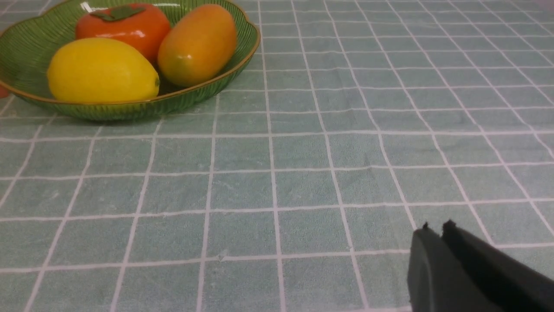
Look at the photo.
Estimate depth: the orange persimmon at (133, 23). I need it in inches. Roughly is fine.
15 inches.

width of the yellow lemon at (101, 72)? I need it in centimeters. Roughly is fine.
6 centimeters.

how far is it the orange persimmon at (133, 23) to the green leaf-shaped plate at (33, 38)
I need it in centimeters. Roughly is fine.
11 centimeters.

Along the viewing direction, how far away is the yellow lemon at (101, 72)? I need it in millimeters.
320 millimeters.

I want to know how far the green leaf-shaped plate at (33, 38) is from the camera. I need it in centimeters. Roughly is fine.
40 centimeters.

